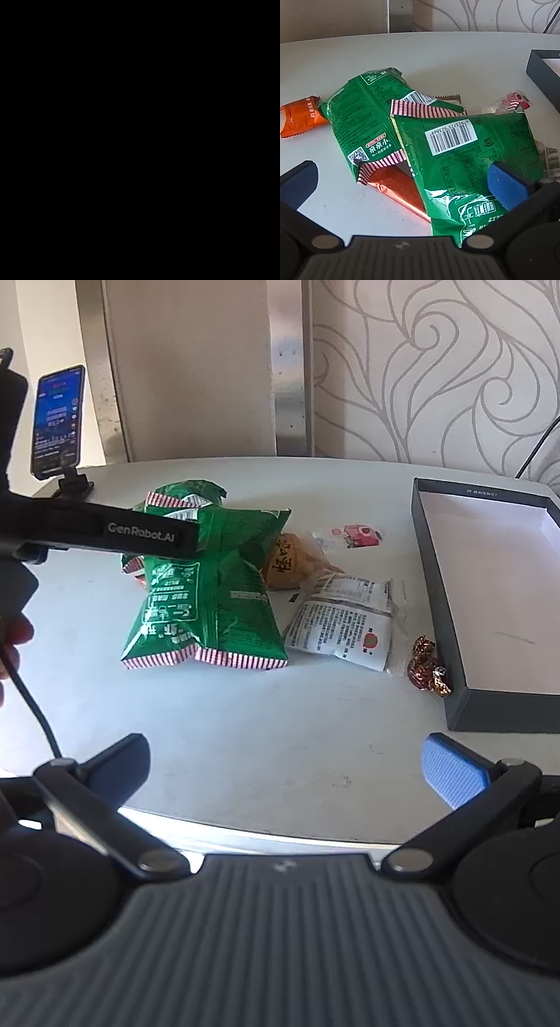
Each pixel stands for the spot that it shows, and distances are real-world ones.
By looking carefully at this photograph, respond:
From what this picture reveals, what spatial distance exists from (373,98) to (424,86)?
0.438 feet

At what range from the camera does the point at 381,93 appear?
0.750ft

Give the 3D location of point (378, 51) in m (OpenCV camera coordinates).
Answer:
(-0.068, -0.145, 0.411)

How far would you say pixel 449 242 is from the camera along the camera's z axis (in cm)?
6.5

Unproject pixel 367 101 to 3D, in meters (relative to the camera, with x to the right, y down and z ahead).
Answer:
(-0.046, -0.033, 0.225)

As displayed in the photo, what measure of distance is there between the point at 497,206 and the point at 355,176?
116mm

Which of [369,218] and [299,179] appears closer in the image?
[299,179]

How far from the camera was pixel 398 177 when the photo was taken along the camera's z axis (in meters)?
0.220

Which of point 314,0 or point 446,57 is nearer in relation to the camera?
point 446,57

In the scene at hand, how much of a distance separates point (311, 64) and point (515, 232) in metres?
0.390

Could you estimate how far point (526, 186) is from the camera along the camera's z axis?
3.93 inches

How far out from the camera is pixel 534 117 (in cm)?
31.2

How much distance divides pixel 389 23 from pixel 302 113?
0.338m

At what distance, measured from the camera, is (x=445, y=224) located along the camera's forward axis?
162mm

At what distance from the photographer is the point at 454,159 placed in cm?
16.6

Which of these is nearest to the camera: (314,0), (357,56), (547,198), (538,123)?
(547,198)

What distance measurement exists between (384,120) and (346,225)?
3.68 inches

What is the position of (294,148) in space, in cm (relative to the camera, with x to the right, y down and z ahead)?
(-13.3, 1.2, 25.5)

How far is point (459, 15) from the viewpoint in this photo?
22.93 inches

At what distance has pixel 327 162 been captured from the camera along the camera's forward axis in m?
0.247

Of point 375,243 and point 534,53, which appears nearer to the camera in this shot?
point 375,243

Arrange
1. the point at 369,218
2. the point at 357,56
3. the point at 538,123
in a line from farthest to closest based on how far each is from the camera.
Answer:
the point at 357,56 → the point at 538,123 → the point at 369,218

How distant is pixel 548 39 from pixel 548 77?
244mm
